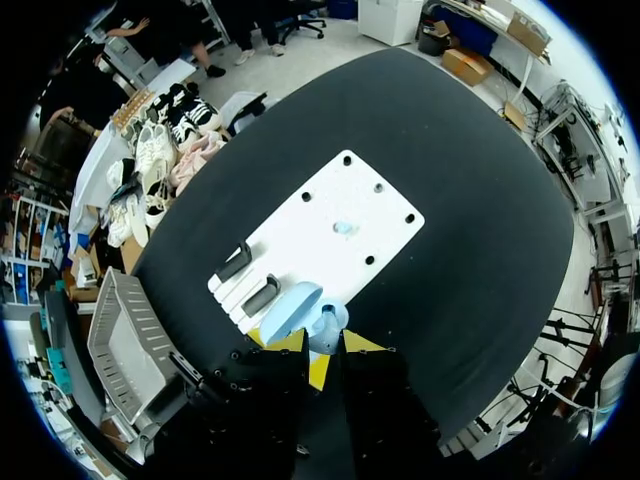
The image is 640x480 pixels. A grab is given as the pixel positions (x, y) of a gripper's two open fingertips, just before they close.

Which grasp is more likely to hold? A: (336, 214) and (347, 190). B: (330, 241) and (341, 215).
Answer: B

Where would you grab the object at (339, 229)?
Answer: [[337, 242], [346, 219]]

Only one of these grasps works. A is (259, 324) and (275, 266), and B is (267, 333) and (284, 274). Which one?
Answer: A

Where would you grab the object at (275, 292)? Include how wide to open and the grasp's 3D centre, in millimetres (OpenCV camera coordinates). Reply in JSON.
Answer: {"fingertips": [[256, 284], [277, 307]], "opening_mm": 43, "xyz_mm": [-77, 60, 270]}

